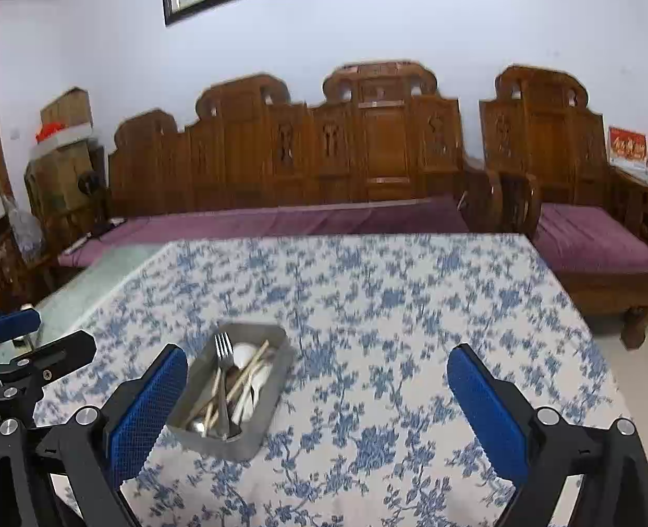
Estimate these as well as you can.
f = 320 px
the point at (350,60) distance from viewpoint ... 1280 millimetres
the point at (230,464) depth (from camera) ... 324 millimetres
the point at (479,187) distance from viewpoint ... 937 millimetres
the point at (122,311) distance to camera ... 643 millimetres
